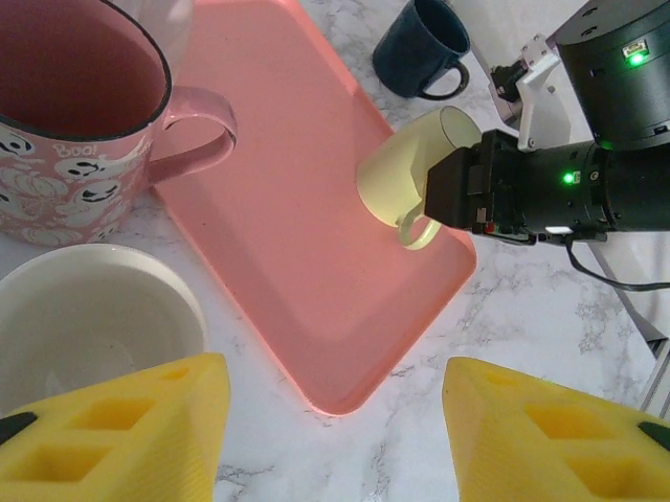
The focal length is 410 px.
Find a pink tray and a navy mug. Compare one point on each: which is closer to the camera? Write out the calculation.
Pink tray: pixel (283, 241), depth ≈ 33.3 cm
Navy mug: pixel (419, 47), depth ≈ 45.3 cm
Comparison: 33.3 < 45.3
Closer: pink tray
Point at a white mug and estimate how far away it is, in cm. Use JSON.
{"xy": [89, 324], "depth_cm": 21.9}
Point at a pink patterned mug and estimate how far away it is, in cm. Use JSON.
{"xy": [73, 126], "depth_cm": 25.7}
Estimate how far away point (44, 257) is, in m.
0.15
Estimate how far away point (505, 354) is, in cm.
43.0
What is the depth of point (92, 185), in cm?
19.3
